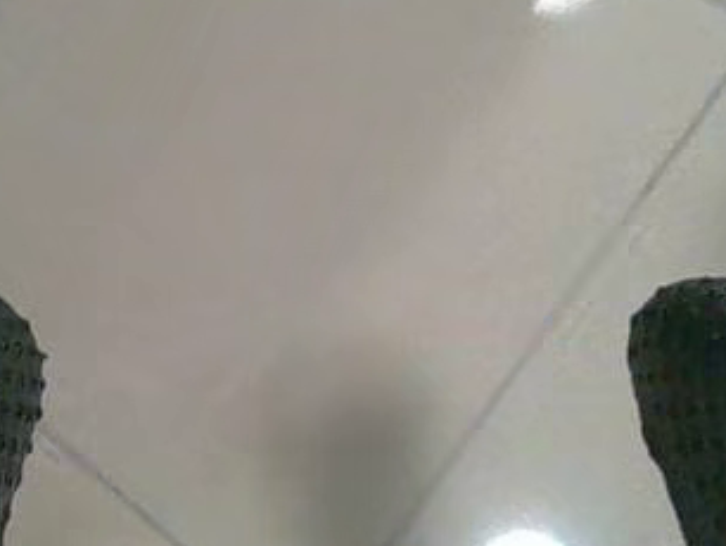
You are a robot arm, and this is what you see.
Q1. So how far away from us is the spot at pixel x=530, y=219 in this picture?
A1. I'd estimate 698 mm.

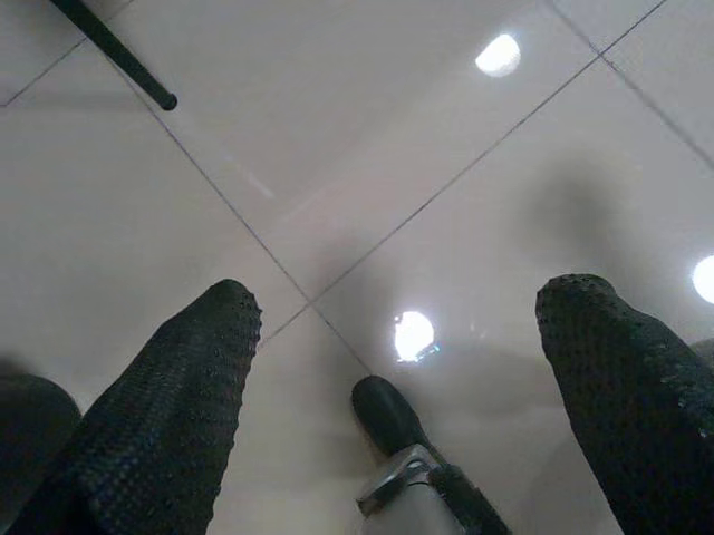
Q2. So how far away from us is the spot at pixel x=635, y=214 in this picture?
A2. I'd estimate 613 mm.

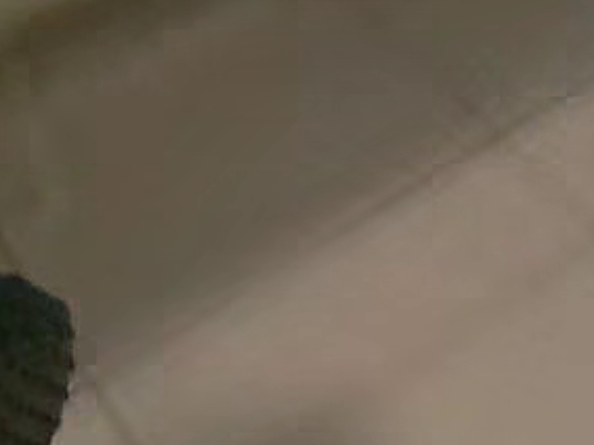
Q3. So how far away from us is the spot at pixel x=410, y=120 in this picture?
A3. I'd estimate 963 mm.

